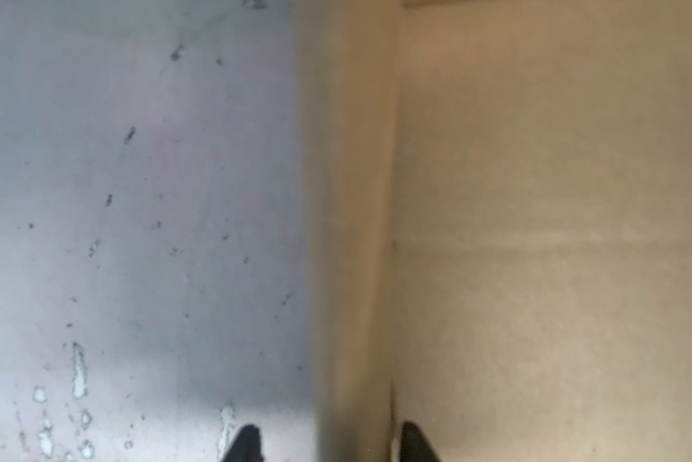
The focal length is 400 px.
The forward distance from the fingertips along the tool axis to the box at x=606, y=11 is 1.1 in.
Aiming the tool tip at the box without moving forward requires 2.3 in to the right and 3.3 in up.
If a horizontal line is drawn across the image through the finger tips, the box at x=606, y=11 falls above it.
